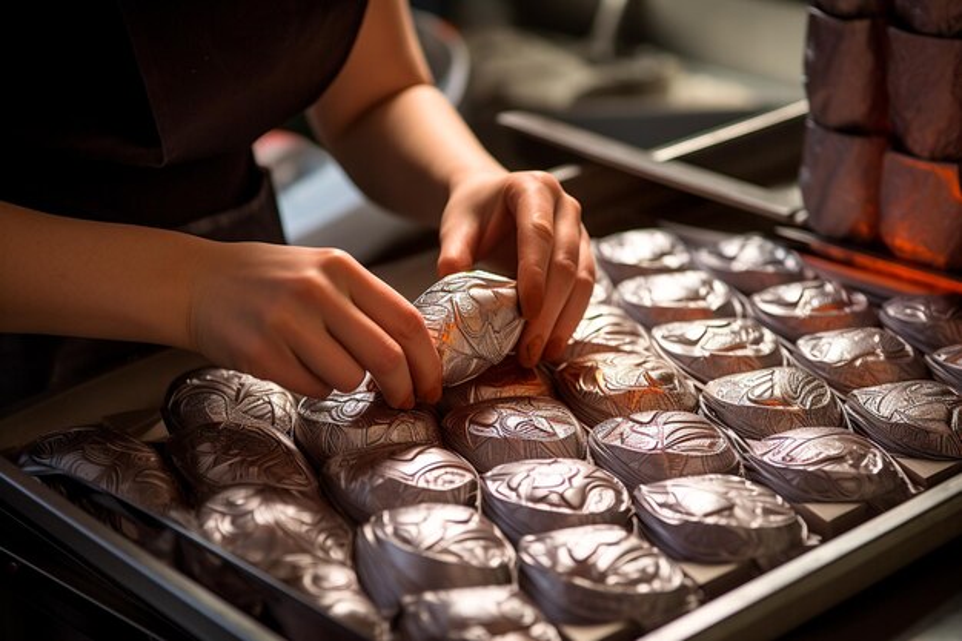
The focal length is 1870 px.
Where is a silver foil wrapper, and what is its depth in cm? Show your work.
Position in the image: (603, 577)
Edges: (518, 558), (696, 598)
Apparent span = sqrt((696 - 518)**2 + (598 - 558)**2) = 182 px
Real span ~ 8.5 cm
Distance = focal length * real span / apparent span = 1870 * 8.5 / 182 = 87.3 cm
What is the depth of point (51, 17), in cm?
108.2
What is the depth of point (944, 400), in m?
1.008
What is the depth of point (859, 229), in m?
1.199
